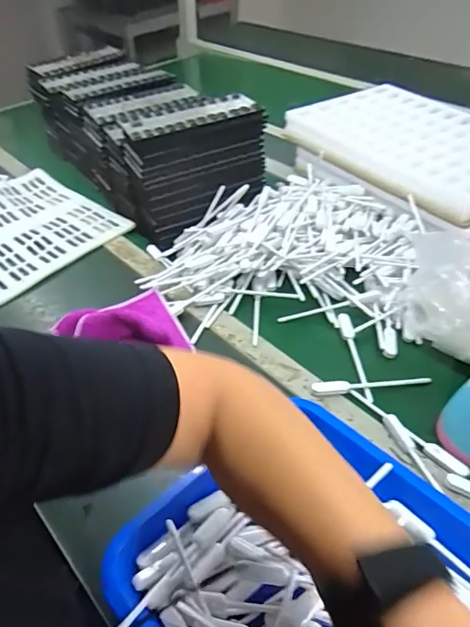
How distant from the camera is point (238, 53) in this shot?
58.78 inches

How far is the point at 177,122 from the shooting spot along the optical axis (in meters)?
0.629

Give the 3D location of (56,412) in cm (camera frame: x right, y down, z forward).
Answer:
(-9.3, 5.2, 21.2)

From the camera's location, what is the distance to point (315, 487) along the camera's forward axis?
0.789ft

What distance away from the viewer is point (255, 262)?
0.660 m

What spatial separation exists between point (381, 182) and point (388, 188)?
0.014 m

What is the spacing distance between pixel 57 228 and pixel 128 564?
0.593 m

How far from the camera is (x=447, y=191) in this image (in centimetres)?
69.0

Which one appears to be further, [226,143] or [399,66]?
[399,66]

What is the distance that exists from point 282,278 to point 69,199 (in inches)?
17.70

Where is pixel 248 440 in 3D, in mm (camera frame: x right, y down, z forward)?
(8, 80, 265)

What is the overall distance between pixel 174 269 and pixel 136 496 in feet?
1.110

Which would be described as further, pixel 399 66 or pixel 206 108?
pixel 399 66

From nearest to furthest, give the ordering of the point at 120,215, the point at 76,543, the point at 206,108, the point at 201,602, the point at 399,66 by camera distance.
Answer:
the point at 201,602 → the point at 76,543 → the point at 206,108 → the point at 120,215 → the point at 399,66

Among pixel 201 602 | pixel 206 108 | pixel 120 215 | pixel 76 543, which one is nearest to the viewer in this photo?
pixel 201 602

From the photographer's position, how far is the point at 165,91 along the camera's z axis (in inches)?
31.10

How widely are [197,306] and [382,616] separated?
471 millimetres

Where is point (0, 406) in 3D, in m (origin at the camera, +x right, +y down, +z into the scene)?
(-0.115, 0.046, 0.199)

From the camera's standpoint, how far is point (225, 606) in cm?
33.0

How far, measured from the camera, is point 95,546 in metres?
0.383

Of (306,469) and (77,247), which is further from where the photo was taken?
(77,247)

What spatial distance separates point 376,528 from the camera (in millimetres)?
224

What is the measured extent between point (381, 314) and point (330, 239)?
0.144 metres
